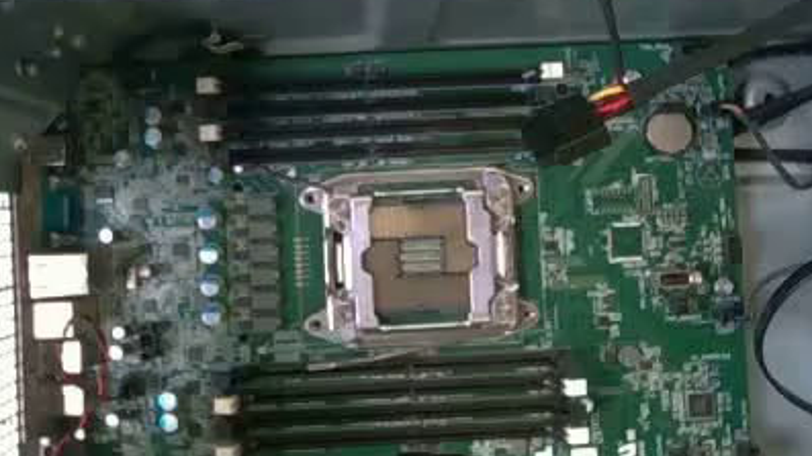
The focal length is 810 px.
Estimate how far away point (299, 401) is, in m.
0.353
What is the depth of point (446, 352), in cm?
35.5
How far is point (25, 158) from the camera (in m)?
0.332
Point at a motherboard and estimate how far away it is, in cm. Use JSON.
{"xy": [344, 277], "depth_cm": 35.5}
